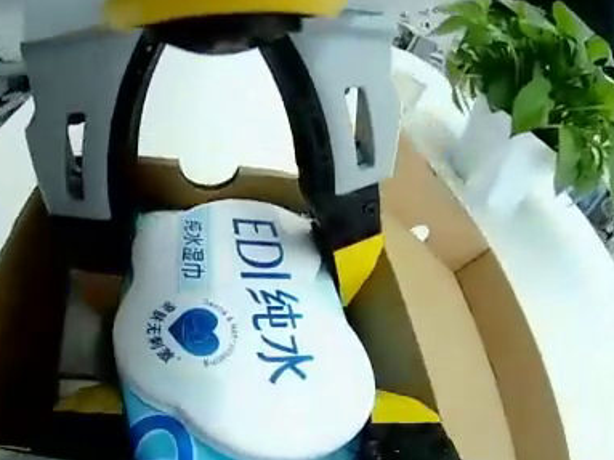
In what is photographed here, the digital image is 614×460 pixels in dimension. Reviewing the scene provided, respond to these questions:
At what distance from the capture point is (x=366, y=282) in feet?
0.503

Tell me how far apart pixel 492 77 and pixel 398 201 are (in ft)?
0.991

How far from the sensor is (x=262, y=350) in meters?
0.086

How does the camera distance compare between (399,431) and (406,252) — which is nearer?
(399,431)

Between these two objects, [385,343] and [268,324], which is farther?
[385,343]

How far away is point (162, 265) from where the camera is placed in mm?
101

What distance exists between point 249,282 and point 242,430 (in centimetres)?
4.7

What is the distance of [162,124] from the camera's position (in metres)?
0.327

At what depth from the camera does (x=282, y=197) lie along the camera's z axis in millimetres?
172

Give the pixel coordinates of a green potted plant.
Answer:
(537,76)

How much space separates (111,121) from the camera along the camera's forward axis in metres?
0.074

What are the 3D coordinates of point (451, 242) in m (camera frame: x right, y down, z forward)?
(0.111, 0.010, 0.242)

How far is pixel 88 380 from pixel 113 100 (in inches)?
4.64

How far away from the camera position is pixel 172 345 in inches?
3.17

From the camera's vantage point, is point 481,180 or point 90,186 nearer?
point 90,186

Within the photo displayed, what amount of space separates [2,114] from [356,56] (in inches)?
84.77

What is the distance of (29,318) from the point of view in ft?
0.321

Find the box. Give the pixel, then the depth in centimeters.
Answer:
(440, 330), 15.0 centimeters

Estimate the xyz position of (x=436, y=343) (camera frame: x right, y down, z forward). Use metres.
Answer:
(0.058, 0.049, 0.135)

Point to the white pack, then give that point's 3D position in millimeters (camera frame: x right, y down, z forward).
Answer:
(241,330), at (-17, 28, 89)
